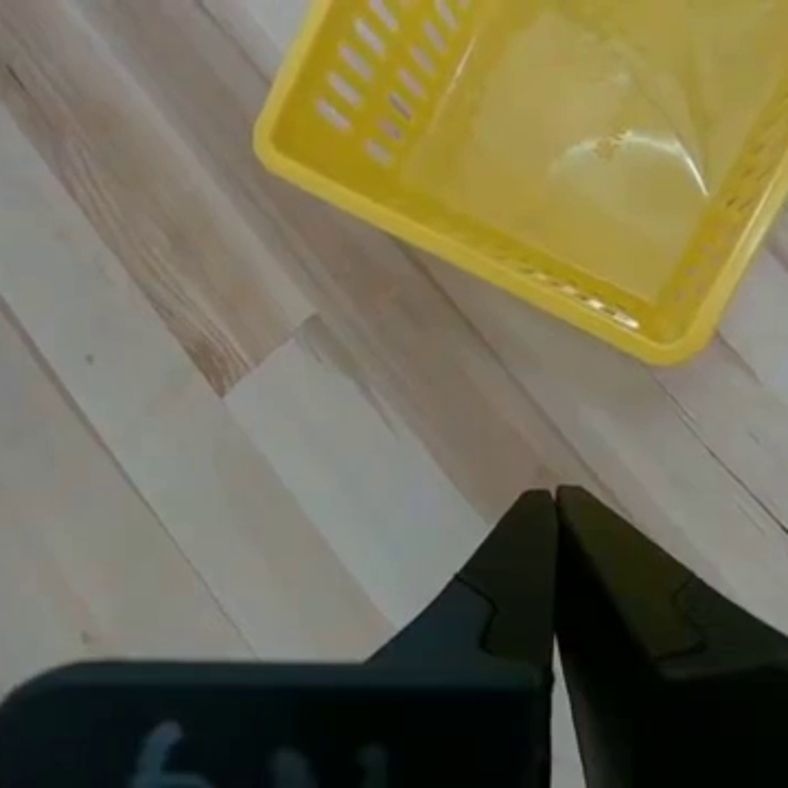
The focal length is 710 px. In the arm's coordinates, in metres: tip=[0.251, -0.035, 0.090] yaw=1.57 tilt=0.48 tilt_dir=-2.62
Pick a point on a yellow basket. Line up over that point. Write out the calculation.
Yellow basket: at (570, 141)
Going straight down, the gripper lands at: (609, 480)
Offset right in the image ≈ -0.009 m
Offset up in the image ≈ 0.098 m
Image right, in the arm's axes = (cos(yaw), sin(yaw)) = (cos(1.57), sin(1.57)) = (0.001, 1.000)
Image up, in the arm's axes = (-sin(yaw), cos(yaw)) = (-1.000, 0.001)
Move = offset right * image right + offset up * image up = -0.009 * (0.001, 1.000) + 0.098 * (-1.000, 0.001) = (-0.098, -0.009) m
Target = tip + move = (0.251, -0.035) + (-0.098, -0.009) = (0.153, -0.044) m
Distance to move = sqrt((-0.098)^2 + (-0.009)^2) = 0.098 m
Lined up before the move (within 0.02 m)? 0.098 >= 0.02, so no
